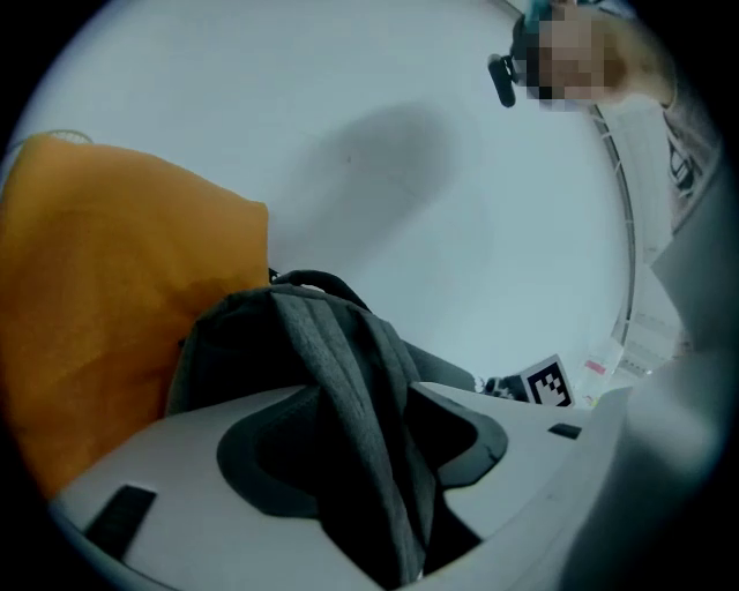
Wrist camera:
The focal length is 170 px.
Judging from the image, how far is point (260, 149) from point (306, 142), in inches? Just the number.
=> 3.9
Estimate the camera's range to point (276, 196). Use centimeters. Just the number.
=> 29.8
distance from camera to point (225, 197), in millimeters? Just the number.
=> 167
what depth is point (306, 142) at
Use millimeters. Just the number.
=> 279
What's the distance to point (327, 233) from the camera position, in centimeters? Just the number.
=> 33.6
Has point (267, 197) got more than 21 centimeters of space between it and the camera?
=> Yes
